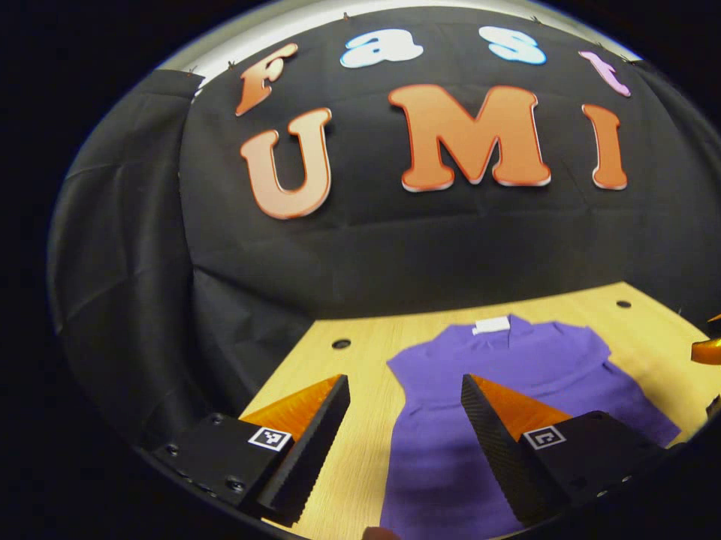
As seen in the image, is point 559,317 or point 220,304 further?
point 220,304

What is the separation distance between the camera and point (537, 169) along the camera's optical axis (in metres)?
0.41

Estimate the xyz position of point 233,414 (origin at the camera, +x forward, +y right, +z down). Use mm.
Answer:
(747, -587, 681)

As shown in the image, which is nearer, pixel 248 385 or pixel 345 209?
pixel 345 209

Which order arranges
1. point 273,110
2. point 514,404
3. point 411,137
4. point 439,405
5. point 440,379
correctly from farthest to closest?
point 273,110 > point 411,137 > point 440,379 > point 439,405 > point 514,404

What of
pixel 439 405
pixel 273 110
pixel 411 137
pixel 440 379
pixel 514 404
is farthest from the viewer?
pixel 273 110

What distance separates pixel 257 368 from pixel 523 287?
41.29 inches

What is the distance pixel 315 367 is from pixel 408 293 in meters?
0.36

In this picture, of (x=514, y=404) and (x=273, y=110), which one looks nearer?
(x=514, y=404)

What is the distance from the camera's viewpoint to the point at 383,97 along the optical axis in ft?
1.49

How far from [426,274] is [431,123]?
455 millimetres

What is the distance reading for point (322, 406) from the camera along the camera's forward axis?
0.10 meters

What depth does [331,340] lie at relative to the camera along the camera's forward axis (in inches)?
27.18

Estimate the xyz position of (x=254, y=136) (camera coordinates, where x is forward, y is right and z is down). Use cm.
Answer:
(59.4, -35.6, -47.1)

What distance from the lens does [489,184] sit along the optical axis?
478 millimetres

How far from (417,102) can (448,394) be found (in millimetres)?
733

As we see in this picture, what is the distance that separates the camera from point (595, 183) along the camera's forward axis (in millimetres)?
359

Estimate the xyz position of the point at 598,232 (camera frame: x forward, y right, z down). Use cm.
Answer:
(42.7, 67.1, -13.3)

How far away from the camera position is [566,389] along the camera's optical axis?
25.9cm

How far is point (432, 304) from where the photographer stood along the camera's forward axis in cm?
69.2

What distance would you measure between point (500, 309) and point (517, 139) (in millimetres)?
555

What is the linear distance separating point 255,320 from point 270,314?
0.08 meters

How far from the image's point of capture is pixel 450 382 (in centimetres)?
40.7
